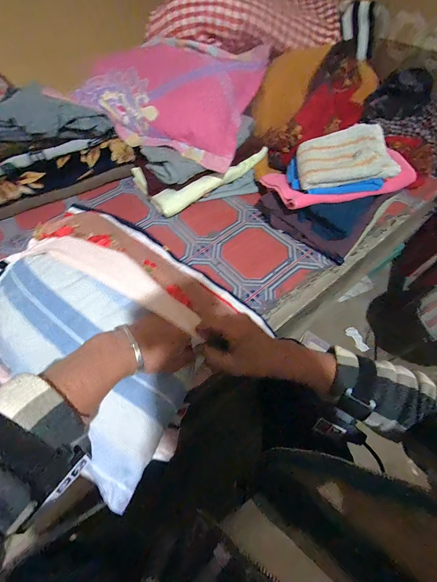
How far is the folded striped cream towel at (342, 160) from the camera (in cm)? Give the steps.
Edge pixels: (299, 183), (400, 168)
Actual size ≈ 22.5 cm
Size in pixels = √((400 − 299)² + (183 − 168)²) = 102 px
Focal length ≈ 250 px
Distance from the camera = focal length × actual size / size in pixels = 250 × 22.5 / 102 = 55.1 cm
